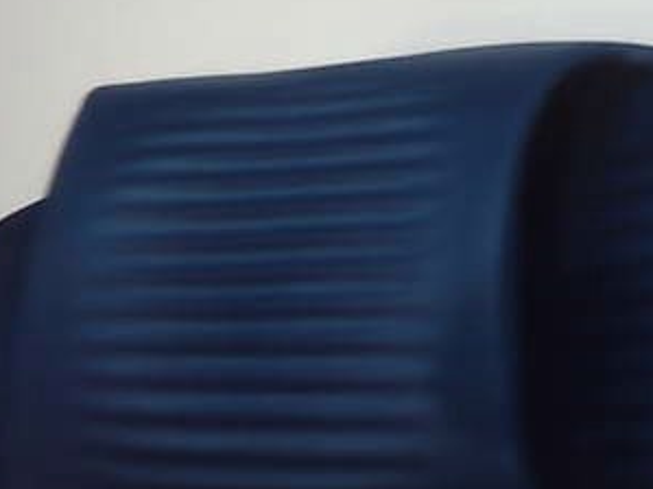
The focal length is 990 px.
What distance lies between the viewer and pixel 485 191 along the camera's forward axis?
14.4 cm

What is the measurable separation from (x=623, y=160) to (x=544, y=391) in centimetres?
4.0

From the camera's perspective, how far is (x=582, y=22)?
0.207 meters

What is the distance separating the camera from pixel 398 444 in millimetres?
142

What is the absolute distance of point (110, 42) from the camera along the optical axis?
33.2 centimetres

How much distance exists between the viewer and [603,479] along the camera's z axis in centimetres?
15.6

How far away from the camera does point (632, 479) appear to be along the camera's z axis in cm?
15.5

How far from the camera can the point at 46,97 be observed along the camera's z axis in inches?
13.86

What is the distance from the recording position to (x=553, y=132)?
15.6 cm

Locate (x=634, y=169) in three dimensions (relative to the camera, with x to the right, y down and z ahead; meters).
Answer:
(0.051, -0.012, 0.160)

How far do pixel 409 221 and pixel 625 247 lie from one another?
40mm

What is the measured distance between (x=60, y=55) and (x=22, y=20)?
34 millimetres

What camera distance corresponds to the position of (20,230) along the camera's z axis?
0.258m

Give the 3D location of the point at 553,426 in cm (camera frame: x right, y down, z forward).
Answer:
(3.7, 3.0, 15.8)

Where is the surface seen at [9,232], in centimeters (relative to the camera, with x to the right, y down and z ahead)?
(-7.9, -0.3, 25.9)
